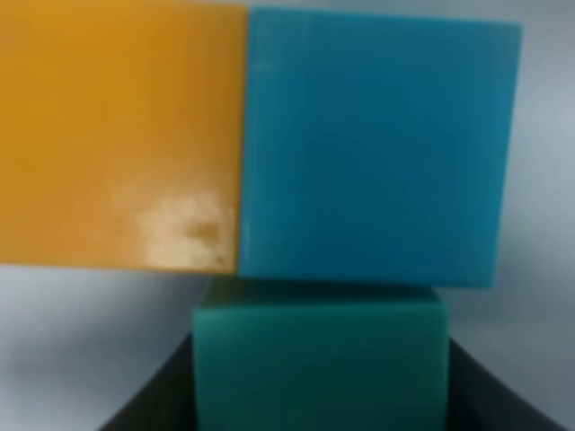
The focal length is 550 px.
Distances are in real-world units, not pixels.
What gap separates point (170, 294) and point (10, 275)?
0.04 m

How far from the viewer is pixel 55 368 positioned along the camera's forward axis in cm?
12.5

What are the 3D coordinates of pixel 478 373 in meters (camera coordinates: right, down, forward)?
(0.037, 0.031, 0.107)

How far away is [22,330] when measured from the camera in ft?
0.40

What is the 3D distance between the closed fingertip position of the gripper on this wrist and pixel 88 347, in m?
0.05

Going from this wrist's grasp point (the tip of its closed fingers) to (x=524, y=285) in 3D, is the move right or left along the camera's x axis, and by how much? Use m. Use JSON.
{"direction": "right", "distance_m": 0.051}

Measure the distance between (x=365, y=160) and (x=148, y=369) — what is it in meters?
0.07

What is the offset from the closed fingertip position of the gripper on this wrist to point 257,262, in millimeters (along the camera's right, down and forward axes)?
(-7, -23, -37)

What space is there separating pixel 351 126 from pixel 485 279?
3.1 centimetres

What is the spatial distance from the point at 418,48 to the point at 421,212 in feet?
0.08

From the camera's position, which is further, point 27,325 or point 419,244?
point 27,325

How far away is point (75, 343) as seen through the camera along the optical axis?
12.4 centimetres

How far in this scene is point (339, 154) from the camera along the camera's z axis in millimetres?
82

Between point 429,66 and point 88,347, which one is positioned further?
point 88,347

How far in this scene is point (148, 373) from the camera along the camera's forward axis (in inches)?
4.93

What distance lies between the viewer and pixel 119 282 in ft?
0.40

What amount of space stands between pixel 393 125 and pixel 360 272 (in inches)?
0.89

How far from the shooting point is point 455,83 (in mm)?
81

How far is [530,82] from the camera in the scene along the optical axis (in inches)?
4.77

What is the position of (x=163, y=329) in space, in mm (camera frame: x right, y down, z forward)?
(-28, 26, 125)

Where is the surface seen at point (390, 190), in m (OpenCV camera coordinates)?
(0.015, -0.004, 0.083)

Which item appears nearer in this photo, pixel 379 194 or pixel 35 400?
pixel 379 194

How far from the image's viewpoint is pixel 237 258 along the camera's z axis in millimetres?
84

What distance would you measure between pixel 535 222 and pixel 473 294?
21 millimetres
